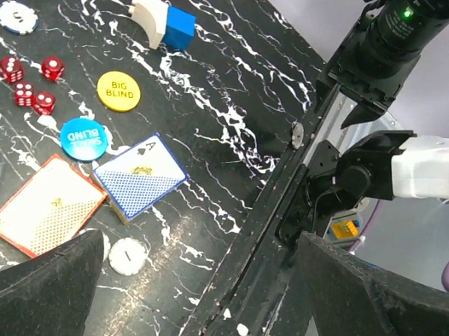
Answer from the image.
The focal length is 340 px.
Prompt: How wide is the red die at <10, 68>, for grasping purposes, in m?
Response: about 0.023 m

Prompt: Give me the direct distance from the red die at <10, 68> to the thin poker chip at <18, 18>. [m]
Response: about 0.075 m

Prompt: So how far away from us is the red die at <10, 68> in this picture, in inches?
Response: about 13.1 in

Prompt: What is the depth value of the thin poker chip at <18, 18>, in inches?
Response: about 14.3 in

